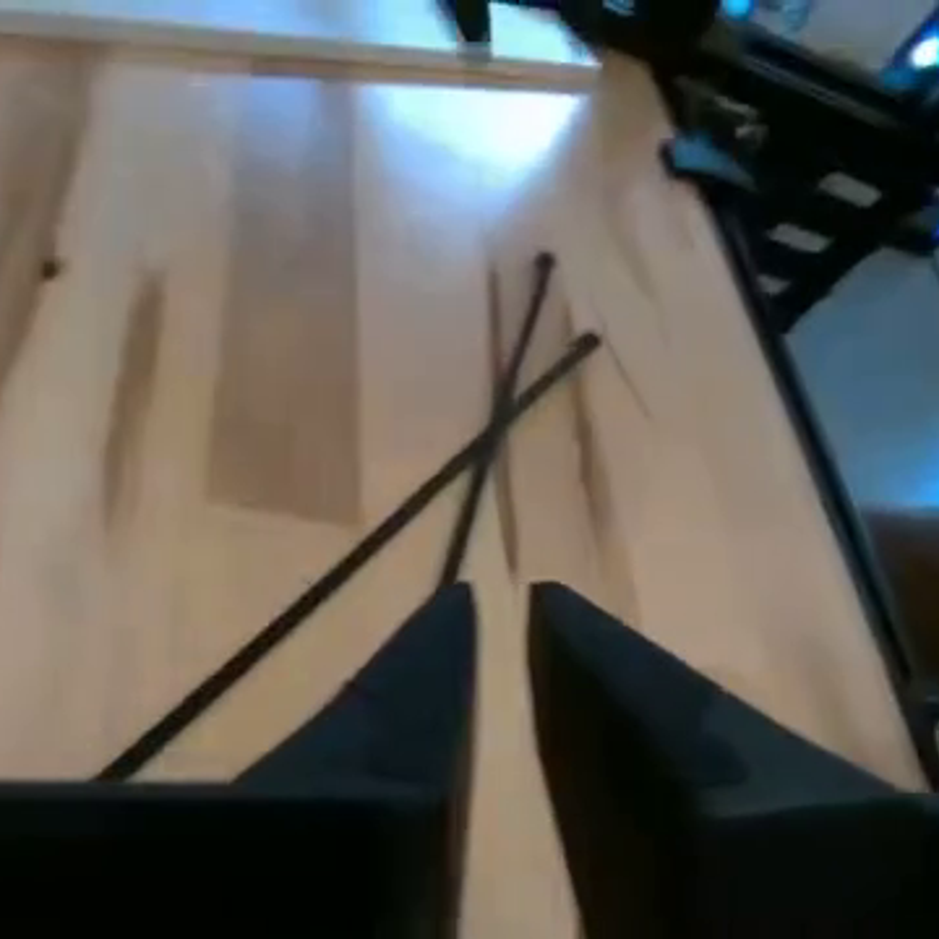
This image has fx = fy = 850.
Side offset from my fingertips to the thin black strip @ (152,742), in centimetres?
left by 6
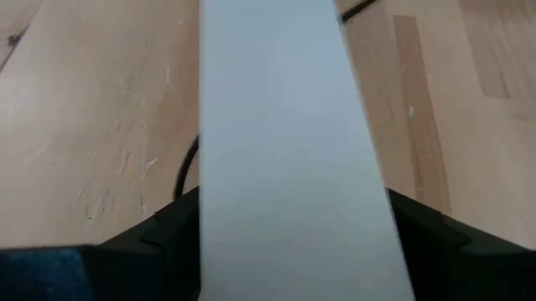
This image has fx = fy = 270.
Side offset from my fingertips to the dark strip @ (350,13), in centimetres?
right by 4
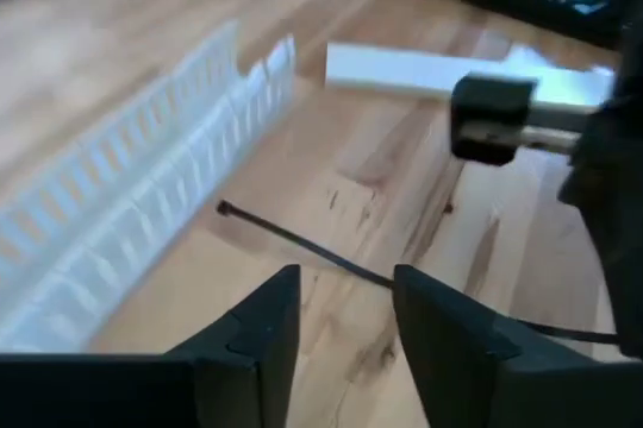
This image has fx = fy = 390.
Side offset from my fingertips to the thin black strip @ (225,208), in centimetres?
left by 6
